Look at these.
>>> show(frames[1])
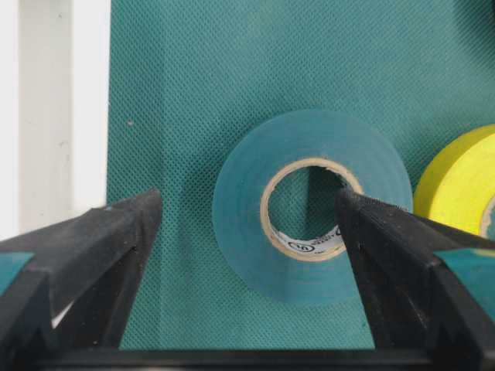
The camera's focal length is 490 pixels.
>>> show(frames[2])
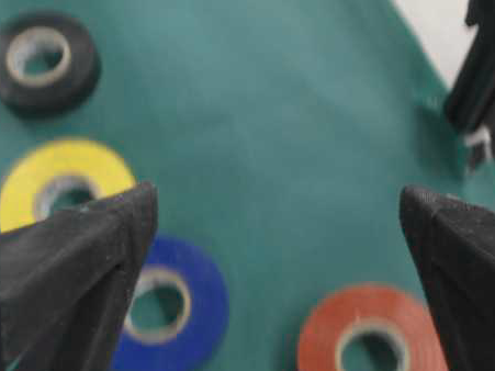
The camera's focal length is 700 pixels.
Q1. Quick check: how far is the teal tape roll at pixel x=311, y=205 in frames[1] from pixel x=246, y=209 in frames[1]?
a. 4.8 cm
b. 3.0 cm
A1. b

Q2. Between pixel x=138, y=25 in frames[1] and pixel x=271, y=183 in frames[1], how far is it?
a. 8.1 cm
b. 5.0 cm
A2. a

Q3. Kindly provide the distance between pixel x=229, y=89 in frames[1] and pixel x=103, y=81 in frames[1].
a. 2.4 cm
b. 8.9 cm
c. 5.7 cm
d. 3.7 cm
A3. c

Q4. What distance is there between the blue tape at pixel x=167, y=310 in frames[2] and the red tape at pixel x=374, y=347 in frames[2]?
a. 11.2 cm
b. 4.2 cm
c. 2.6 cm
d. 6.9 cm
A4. a

